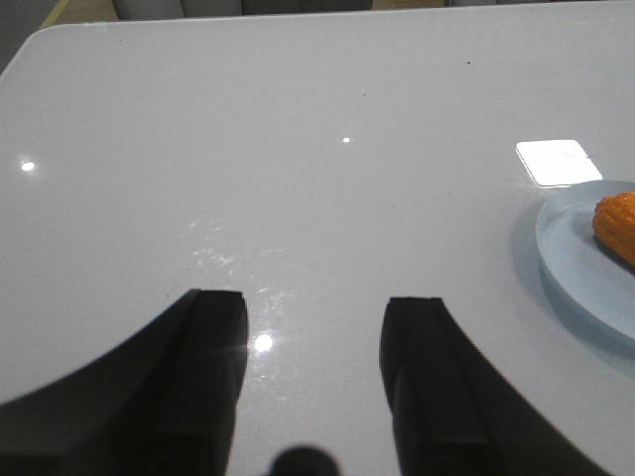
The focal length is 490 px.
[request] the depth at the point at (292, 344)? Reply in plain English.
[reply] From the lens, the point at (292, 344) is about 36.1 centimetres away.
[request] What's the distance between the point at (350, 274) and the point at (492, 228)? Reply in plain English.
[reply] The vector from the point at (350, 274) to the point at (492, 228) has a length of 14.0 centimetres.
[request] From the point at (67, 112), how far is the point at (461, 189)? Reply in plain English.
[reply] In the real scene, the point at (67, 112) and the point at (461, 189) are separated by 46.1 centimetres, point to point.
[request] How long would a straight line from the point at (203, 447) to the point at (292, 344) be? Reply in plain English.
[reply] The vector from the point at (203, 447) to the point at (292, 344) has a length of 29.0 centimetres.
[request] Which is further into the scene, the point at (492, 228) or the point at (203, 447)? Reply in plain English.
[reply] Of the pair the point at (492, 228) and the point at (203, 447), the one farther out is the point at (492, 228).
[request] quick q: the point at (461, 189) under 90 centimetres from the cam? Return a boolean.
[reply] True
